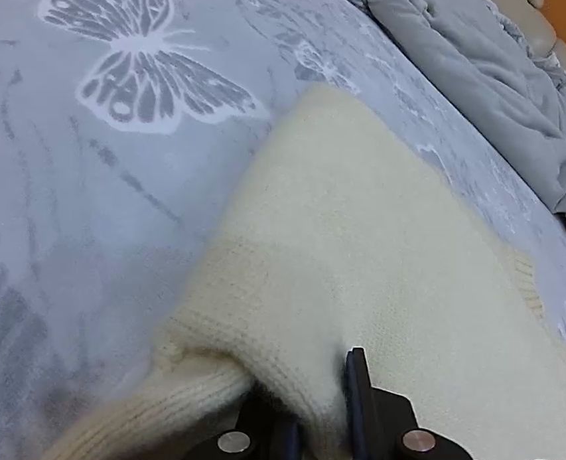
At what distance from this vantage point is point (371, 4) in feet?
2.030

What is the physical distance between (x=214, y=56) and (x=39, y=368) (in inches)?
7.10

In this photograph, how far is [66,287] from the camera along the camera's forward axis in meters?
0.091

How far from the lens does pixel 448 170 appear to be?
0.355 meters

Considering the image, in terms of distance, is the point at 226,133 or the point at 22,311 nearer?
the point at 22,311

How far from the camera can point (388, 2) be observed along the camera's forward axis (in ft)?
1.977

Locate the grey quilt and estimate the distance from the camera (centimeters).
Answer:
(523,93), 76.1 centimeters

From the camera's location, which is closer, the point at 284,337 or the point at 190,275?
the point at 284,337

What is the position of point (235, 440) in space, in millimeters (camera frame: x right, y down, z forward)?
(-10, 41, 72)

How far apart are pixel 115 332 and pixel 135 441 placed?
1.13 inches

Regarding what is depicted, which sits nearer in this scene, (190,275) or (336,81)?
(190,275)

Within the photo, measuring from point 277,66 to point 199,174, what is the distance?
13.6 cm

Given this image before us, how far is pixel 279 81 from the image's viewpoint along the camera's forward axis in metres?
0.235

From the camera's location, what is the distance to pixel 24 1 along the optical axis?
138 millimetres

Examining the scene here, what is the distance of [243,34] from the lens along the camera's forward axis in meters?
0.249

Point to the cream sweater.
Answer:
(390, 239)

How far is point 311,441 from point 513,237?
383mm

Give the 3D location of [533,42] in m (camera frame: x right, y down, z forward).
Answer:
(0.887, -0.709, 1.168)

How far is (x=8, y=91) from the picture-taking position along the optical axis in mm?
110
